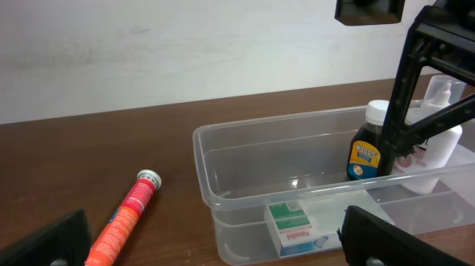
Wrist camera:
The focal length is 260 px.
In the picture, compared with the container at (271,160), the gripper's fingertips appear lower.
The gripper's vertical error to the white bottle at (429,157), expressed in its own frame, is 9.1 centimetres down.
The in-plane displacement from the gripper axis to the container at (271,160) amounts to 7.1 centimetres to the right and 11.8 centimetres down.
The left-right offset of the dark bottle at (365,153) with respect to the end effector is 18.4 centimetres to the right.
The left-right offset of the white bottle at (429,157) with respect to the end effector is 24.8 centimetres to the right.
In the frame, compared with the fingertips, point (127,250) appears lower.
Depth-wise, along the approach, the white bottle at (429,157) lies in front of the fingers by 18.8 centimetres.
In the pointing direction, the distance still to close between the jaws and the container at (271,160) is 22.5 centimetres.
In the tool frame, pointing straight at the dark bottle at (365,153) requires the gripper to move down.
